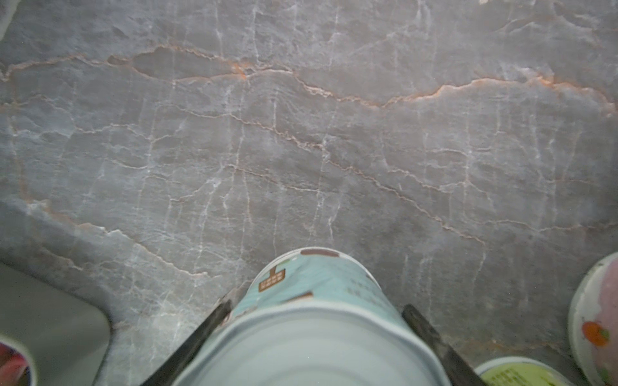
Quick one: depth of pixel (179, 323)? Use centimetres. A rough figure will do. 11 cm
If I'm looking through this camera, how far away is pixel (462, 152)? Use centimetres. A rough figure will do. 11 cm
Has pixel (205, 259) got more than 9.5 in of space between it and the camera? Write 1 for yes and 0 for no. 0
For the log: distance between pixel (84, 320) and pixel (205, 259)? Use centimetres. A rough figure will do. 6 cm
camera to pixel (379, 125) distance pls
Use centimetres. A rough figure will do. 11 cm
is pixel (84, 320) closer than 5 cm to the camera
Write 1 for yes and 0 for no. 0
